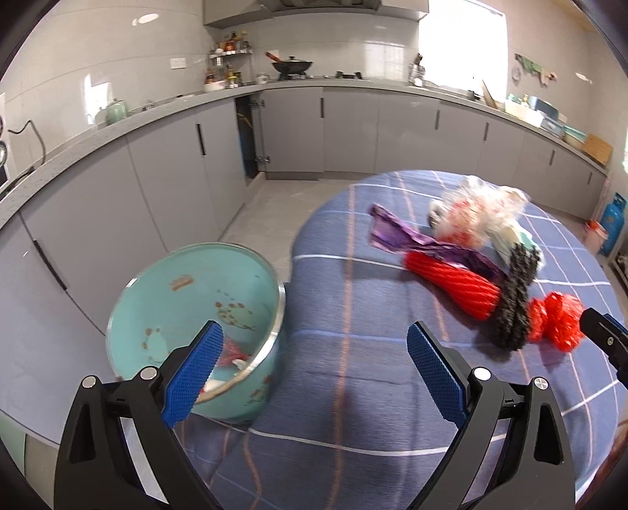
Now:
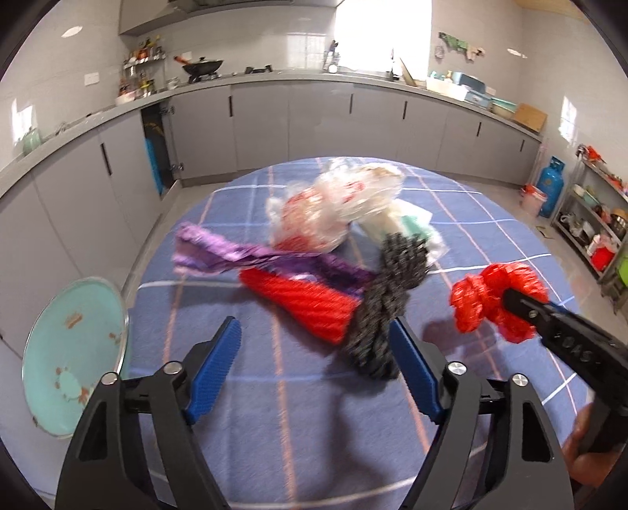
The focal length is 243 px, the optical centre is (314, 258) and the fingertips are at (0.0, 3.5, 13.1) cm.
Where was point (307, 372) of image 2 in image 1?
[462, 341]
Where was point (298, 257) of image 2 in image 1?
[462, 249]
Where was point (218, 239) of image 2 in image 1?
[403, 223]
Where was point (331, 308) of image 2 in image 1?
[485, 291]
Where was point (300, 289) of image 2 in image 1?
[464, 274]
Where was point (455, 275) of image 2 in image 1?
[546, 286]
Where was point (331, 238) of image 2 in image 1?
[482, 239]
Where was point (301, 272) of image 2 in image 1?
[457, 262]
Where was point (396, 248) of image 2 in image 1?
[522, 253]
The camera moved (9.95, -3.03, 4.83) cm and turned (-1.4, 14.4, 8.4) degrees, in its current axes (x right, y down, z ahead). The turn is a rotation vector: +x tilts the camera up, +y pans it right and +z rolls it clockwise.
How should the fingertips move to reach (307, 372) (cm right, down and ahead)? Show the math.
In image 1: (462, 341)
Lens distortion: too large to triangulate
Depth by eye ≈ 16.2 cm
Right of the camera ≈ -0.5 cm
Down from the camera ≈ 8.3 cm
Offset = (right, down, depth) − fingertips = (-0.5, 8.3, 16.2) − (0.0, 3.5, 13.1) = (-0.5, 4.8, 3.1) cm
Would closing now pinch that exact spot? no
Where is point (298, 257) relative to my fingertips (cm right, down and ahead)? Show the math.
In image 1: (462, 249)
Lens distortion: too large to triangulate
Depth by eye ≈ 19.7 cm
Right of the camera = (x − centre x) × depth ÷ focal length = (298 − 314) × 19.7 ÷ 243 = -1.3 cm
Down from the camera = (y − centre y) × depth ÷ focal length = (257 − 258) × 19.7 ÷ 243 = -0.1 cm
Offset = (right, down, depth) − fingertips = (-1.3, -0.1, 19.7) − (0.0, 3.5, 13.1) = (-1.3, -3.6, 6.6) cm
Would closing now pinch that exact spot? no
